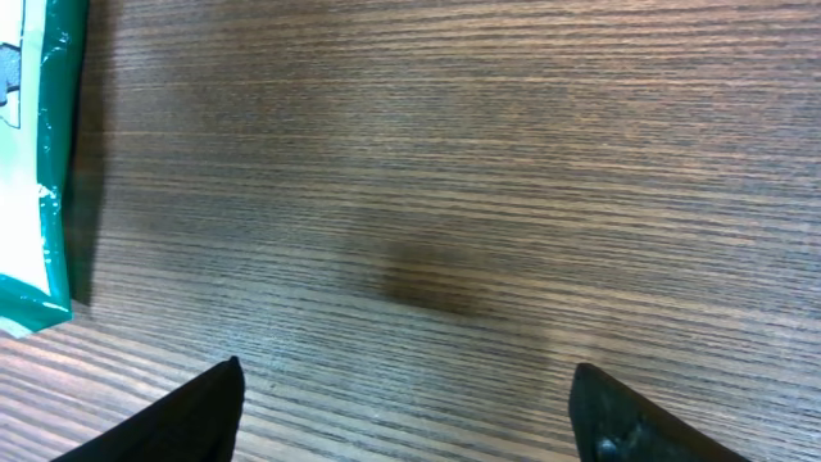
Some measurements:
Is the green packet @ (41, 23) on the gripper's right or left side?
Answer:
left
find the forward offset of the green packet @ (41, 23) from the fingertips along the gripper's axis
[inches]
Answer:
around 2.5 in
